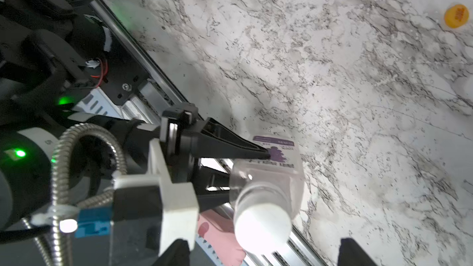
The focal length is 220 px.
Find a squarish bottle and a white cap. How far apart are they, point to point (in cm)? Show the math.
Squarish bottle: pixel (258, 185), depth ≈ 16.1 cm
White cap: pixel (263, 225), depth ≈ 14.6 cm
Offset in the image plane ≈ 2.1 cm
Depth offset = 16.1 - 14.6 = 1.5 cm
Straight-line distance = √(offset in the image plane² + depth offset²) = √(2.1² + 1.5²) = 2.6 cm
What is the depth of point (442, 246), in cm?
34.3
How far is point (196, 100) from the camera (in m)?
0.350
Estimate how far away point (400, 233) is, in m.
0.345
